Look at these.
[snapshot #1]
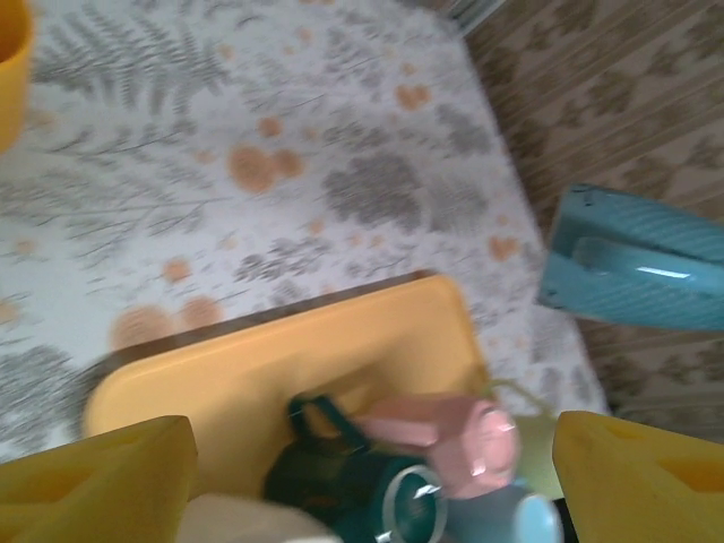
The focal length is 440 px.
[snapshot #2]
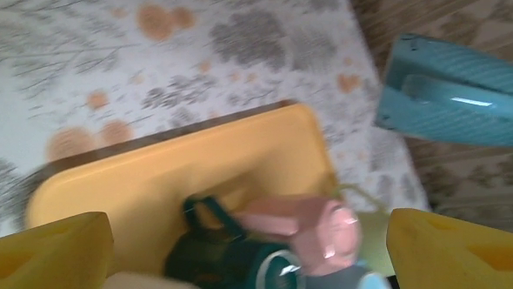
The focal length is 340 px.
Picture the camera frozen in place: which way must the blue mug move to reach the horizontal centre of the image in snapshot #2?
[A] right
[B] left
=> B
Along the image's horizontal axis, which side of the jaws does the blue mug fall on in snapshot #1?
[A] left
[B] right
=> B
